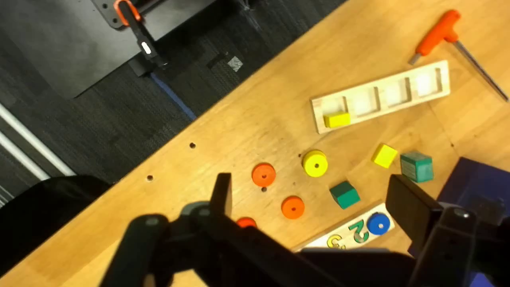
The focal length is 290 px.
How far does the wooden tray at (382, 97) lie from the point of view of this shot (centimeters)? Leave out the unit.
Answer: 44.1
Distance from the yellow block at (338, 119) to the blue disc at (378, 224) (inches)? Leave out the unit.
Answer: 7.7
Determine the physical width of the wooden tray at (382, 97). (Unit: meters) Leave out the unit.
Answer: 0.055
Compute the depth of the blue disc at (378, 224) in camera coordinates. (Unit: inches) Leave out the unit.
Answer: 19.0
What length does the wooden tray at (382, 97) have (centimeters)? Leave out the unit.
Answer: 22.0
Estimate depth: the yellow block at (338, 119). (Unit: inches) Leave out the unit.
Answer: 16.6
